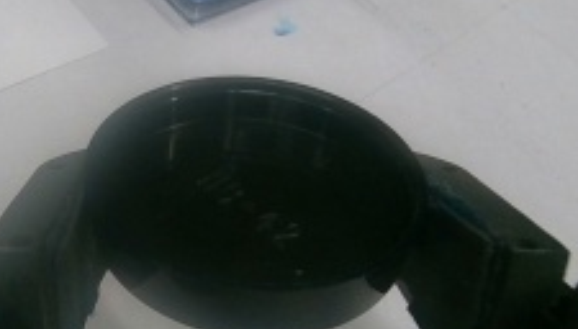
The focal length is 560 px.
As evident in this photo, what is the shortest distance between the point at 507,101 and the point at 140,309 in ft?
0.60

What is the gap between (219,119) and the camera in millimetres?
93

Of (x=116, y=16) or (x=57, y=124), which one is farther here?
(x=116, y=16)

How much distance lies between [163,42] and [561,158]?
168mm

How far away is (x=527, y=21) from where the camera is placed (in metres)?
0.30

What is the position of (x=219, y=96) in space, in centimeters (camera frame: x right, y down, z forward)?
(-1.2, -1.1, 9.3)

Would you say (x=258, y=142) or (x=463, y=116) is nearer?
(x=258, y=142)

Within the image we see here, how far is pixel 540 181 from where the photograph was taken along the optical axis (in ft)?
0.77

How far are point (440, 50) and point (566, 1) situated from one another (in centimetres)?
10.2

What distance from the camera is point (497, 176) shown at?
0.753ft

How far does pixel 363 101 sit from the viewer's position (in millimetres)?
232

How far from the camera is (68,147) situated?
6.99 inches

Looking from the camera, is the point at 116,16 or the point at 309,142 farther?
the point at 116,16

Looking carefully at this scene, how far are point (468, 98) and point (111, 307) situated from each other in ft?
0.57

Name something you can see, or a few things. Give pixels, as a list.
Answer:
- round black cap [247, 204]

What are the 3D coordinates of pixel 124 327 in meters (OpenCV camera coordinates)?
(-0.046, 0.046, 0.150)

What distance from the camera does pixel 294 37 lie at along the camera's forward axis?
0.24 meters

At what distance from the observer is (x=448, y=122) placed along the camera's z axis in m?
0.24
